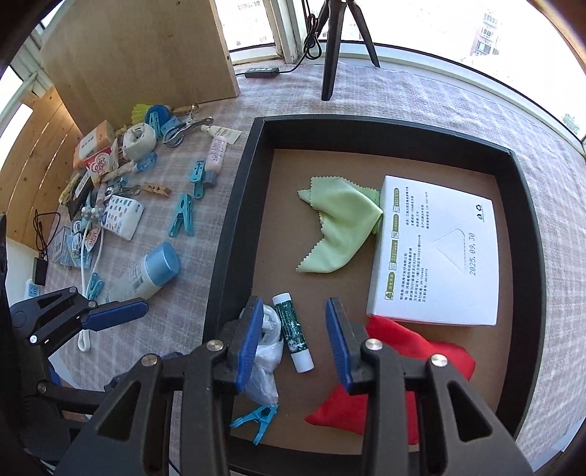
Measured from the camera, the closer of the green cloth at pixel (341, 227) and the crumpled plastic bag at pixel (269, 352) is the crumpled plastic bag.
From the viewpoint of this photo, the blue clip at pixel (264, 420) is 15.2 cm away.
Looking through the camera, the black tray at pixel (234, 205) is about 18.1 cm away.
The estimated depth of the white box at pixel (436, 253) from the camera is 15.0 cm.
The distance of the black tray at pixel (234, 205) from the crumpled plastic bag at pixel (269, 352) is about 12.1 cm.
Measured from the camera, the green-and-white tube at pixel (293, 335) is 17.1 cm away.
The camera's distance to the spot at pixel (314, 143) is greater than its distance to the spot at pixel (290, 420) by 6.9 cm.
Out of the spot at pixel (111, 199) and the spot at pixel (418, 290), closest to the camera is the spot at pixel (418, 290).
